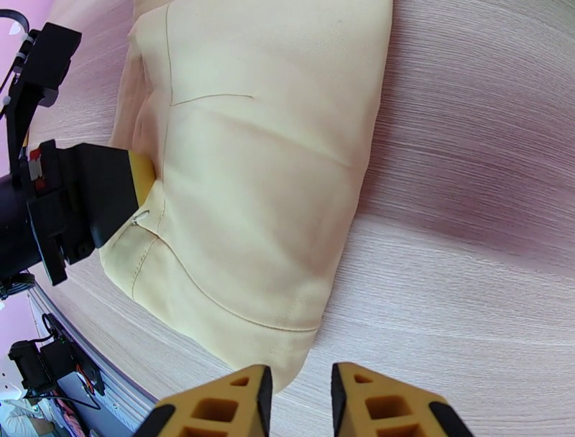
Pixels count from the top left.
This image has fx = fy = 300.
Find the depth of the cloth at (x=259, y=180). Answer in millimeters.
143

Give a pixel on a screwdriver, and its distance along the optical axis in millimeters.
can't see any screwdriver

